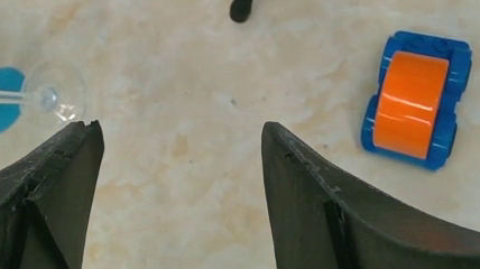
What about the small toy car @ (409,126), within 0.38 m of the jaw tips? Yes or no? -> yes
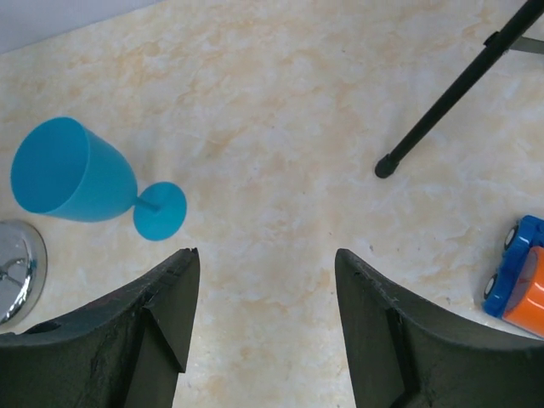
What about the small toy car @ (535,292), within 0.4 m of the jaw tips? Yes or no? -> yes
